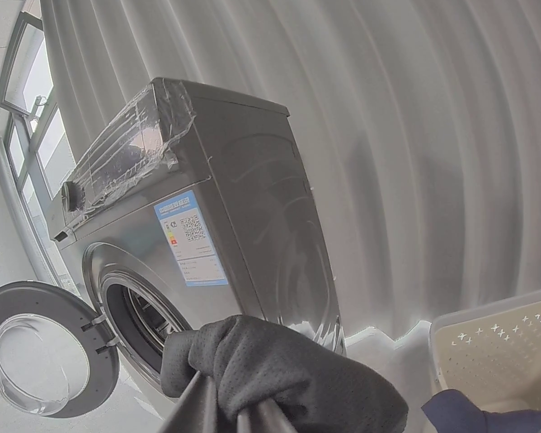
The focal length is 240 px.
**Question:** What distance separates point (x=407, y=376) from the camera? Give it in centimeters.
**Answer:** 61.4 centimeters

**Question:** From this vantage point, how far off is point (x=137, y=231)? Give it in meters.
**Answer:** 0.285 meters

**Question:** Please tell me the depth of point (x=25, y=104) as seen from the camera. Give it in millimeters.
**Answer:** 1704 millimeters

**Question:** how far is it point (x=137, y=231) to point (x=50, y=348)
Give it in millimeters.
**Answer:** 488 millimeters

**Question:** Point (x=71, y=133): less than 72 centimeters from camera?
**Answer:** No

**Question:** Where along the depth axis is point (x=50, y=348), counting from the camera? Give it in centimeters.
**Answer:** 36.8 centimeters

